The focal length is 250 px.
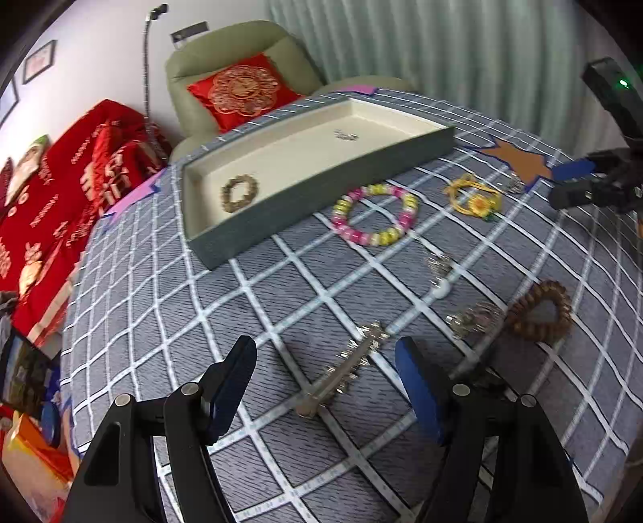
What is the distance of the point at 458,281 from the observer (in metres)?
0.141

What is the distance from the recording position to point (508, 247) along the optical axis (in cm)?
14.7

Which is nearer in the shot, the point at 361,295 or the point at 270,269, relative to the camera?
the point at 361,295

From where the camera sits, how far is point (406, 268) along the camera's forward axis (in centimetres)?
15.4

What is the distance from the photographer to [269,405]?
118 mm

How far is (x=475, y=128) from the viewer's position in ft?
0.939

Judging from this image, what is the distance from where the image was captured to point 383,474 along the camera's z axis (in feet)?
0.282

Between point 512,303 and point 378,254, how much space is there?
0.097 m

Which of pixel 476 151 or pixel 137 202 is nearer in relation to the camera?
pixel 476 151

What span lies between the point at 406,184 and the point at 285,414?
0.672 feet

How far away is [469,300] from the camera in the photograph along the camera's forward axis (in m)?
0.131

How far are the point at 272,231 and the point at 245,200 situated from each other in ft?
0.208

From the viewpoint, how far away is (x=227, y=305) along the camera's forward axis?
0.532ft

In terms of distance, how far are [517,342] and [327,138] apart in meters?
0.315

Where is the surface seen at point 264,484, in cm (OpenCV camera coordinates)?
(-3.0, 10.6, 9.0)

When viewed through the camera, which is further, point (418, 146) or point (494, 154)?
point (494, 154)

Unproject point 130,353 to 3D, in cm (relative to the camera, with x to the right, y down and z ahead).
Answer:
(-16.0, 6.5, 15.1)

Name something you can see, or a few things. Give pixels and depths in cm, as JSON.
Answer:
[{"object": "tray", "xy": [322, 177], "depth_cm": 18.1}, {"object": "tablecloth", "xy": [161, 290], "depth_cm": 18.7}, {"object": "silver hair clip", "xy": [342, 370], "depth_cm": 12.1}]
